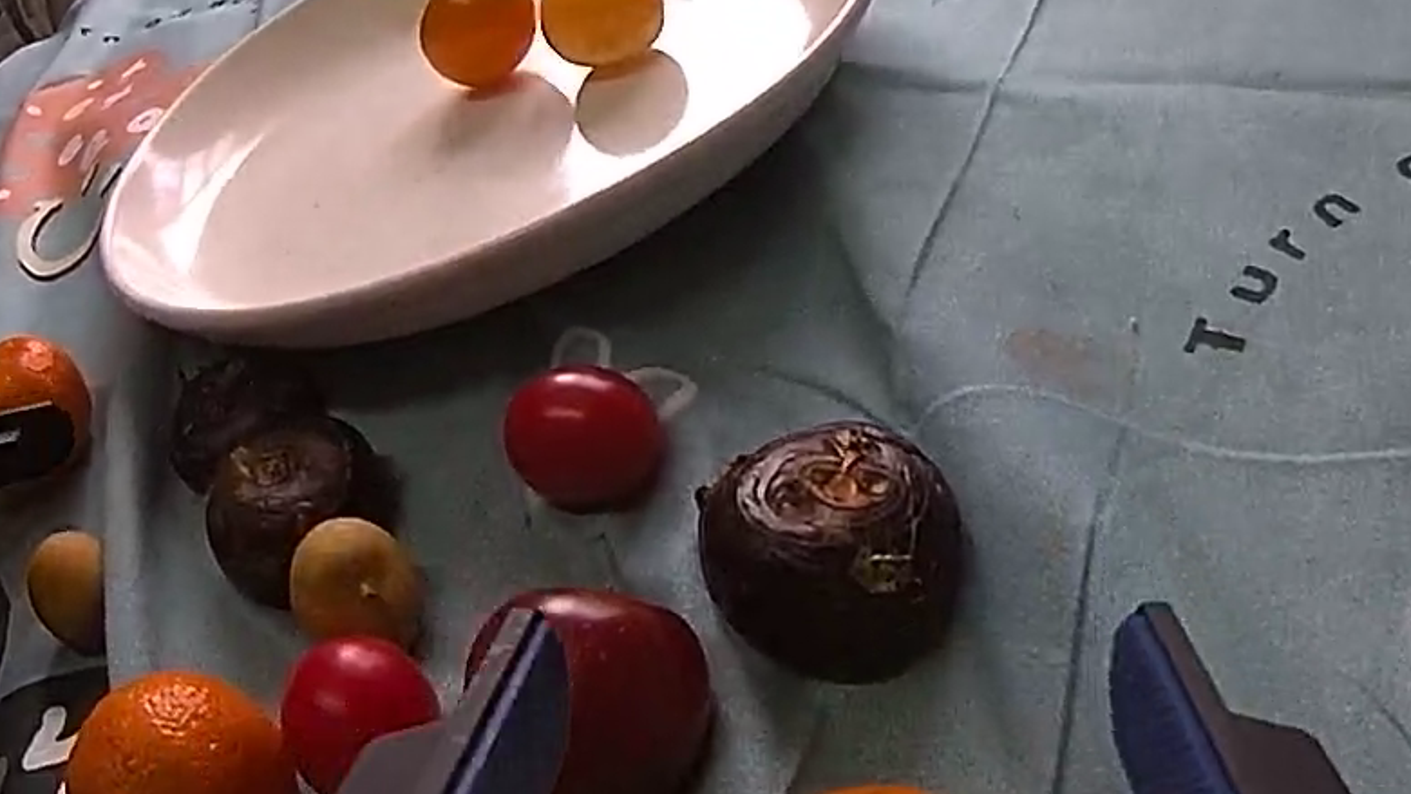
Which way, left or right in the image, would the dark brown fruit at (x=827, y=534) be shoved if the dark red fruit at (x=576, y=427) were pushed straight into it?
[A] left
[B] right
[B]
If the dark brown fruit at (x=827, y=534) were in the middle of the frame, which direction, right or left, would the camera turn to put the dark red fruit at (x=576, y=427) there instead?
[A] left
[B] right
[A]
